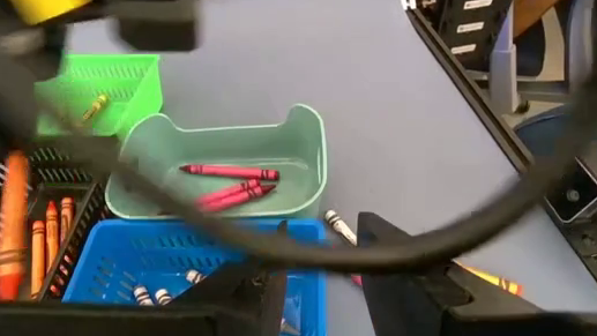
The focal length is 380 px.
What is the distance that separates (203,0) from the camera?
0.54m

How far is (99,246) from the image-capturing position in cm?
23.7

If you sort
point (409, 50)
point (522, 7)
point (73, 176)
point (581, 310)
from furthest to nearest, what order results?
point (522, 7), point (409, 50), point (73, 176), point (581, 310)

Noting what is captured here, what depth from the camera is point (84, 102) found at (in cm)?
40.7

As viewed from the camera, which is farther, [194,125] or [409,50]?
[409,50]

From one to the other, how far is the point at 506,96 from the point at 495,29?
12.33 inches

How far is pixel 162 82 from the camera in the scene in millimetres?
424

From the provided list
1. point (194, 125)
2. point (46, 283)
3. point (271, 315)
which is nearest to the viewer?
point (271, 315)

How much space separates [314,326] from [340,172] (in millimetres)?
152

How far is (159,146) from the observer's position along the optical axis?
12.44 inches

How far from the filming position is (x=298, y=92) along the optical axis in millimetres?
399

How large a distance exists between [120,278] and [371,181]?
20.7cm

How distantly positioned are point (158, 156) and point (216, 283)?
279mm

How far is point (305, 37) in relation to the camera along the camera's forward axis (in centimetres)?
46.2

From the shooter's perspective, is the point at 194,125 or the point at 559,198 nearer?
the point at 559,198

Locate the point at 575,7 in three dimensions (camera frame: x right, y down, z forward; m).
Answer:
(0.584, -0.340, 0.807)

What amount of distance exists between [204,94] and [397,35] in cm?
24.2

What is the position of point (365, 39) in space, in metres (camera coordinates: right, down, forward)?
(0.080, -0.155, 0.452)

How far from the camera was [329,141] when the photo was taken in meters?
0.35

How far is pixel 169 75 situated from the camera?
1.415 feet

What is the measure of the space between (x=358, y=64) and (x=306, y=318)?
0.29 meters

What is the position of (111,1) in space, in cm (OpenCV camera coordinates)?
(-6.7, -6.0, 12.9)
